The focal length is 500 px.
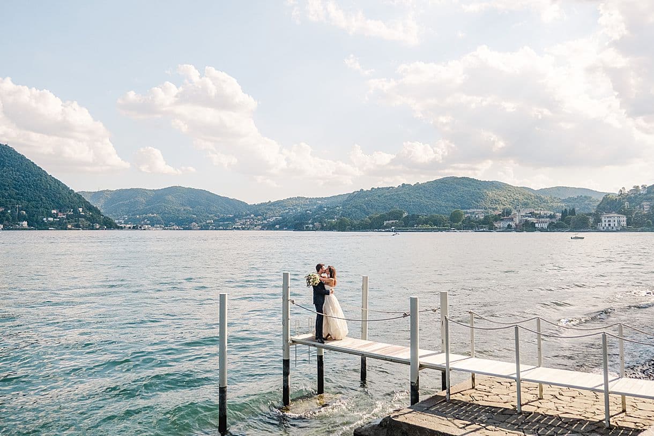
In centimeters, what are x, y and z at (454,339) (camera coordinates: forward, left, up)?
(2098, -537, -515)

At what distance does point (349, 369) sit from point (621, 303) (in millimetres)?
22396

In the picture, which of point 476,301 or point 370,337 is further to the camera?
point 476,301

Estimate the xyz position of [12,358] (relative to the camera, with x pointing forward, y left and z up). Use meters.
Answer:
(18.55, 11.73, -5.25)

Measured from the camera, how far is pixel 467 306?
30141mm

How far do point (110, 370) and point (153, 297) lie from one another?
18322 millimetres

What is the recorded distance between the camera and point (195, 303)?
31750 mm

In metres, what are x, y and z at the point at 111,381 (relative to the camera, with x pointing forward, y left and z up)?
(16.06, 6.97, -5.27)

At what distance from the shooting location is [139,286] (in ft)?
133

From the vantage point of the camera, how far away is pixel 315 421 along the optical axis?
12.4 m

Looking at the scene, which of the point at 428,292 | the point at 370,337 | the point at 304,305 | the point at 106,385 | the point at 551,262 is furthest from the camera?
the point at 551,262

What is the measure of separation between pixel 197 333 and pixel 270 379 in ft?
26.7

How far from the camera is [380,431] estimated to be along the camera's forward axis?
952cm

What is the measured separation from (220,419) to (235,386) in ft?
10.6

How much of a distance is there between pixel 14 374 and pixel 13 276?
36134 millimetres

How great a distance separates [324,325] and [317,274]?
136cm

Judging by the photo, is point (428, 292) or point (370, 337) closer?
point (370, 337)

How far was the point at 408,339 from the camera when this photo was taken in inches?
822

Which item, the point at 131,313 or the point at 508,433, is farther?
the point at 131,313

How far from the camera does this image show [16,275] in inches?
1871

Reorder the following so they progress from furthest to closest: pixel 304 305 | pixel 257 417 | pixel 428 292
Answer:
pixel 428 292
pixel 304 305
pixel 257 417

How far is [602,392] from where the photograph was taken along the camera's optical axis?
31.9 feet

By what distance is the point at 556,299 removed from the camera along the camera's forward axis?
3356 cm
